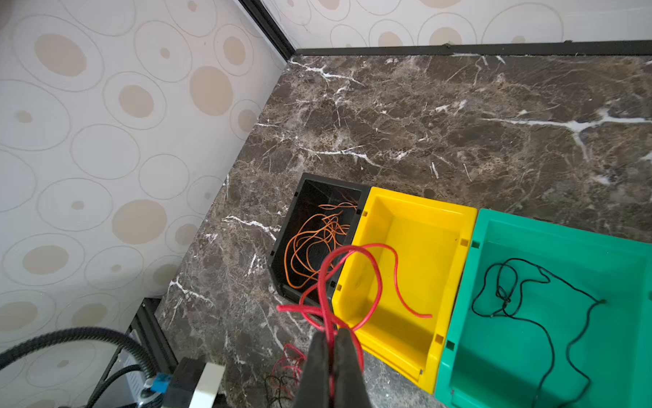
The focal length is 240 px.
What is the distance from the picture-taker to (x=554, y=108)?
0.297 m

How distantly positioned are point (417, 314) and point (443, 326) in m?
0.081

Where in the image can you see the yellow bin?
(418, 202)

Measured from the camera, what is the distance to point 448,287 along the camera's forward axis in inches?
9.04

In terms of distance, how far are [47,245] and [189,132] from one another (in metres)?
0.334

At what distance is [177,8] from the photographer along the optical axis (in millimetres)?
511

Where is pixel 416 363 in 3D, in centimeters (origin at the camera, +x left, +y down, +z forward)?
(-9.5, 15.6, 25.1)

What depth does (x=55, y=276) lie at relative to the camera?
1.656 feet

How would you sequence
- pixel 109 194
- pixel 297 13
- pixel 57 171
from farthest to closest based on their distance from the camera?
1. pixel 297 13
2. pixel 109 194
3. pixel 57 171

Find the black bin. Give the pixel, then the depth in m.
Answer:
[287, 237], 0.368 m

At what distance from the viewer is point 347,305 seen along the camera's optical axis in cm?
29.8

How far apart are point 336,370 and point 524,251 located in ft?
0.943

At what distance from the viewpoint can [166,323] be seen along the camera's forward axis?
22.26 inches

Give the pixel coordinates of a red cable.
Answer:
[369,246]

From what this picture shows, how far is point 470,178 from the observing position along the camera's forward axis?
323 millimetres

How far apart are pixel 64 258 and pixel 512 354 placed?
767 millimetres

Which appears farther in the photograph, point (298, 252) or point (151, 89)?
point (151, 89)

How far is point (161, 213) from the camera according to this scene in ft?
1.999

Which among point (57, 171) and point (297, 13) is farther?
point (297, 13)

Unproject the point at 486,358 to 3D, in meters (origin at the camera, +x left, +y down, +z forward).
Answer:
(-0.170, 0.154, 0.253)
